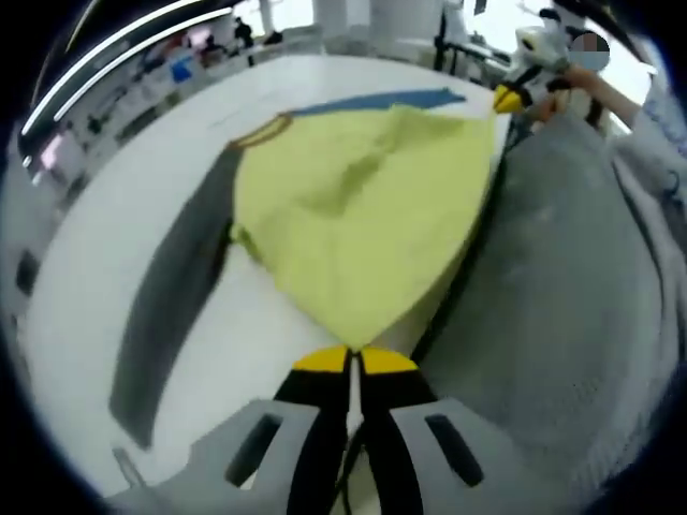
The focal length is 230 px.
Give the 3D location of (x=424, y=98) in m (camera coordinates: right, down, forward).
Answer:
(0.171, -0.363, 0.430)

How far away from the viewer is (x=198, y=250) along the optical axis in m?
0.218

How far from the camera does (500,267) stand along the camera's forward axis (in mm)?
199

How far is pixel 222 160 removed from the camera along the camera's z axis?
308 mm

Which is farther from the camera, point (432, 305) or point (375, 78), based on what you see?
point (375, 78)

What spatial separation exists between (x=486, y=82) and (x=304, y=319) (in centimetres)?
234.7

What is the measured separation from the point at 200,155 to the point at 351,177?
1.030ft

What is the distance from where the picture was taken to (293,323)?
180mm

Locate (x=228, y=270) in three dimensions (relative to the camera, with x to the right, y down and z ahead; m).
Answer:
(-0.125, 0.019, 0.207)

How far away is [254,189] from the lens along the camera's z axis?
0.259 m

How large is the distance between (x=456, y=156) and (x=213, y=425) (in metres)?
0.413

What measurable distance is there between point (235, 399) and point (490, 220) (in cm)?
32.4

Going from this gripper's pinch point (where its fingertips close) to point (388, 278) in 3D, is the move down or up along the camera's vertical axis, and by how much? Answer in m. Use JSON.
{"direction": "up", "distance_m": 0.028}

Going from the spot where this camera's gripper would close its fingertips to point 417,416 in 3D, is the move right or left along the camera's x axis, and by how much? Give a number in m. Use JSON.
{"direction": "right", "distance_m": 0.022}

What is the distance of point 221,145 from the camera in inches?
13.56

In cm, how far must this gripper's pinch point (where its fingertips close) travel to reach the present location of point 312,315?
6.4

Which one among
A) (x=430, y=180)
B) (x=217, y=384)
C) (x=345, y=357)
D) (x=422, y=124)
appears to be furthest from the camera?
(x=422, y=124)

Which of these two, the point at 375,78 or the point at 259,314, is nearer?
the point at 259,314

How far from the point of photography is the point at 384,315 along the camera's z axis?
0.173 meters

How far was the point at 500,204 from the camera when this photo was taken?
24.7cm

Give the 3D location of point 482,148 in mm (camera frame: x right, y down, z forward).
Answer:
(185, -147, 261)

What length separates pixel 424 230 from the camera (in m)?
0.218

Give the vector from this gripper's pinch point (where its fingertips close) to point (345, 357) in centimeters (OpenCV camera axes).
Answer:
(-0.1, 0.0, -2.3)

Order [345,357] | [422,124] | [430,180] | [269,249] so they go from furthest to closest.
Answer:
[422,124] → [430,180] → [269,249] → [345,357]

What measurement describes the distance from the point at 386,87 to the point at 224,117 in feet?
1.358

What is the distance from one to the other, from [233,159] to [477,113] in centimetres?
52.4

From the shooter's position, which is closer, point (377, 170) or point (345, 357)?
point (345, 357)
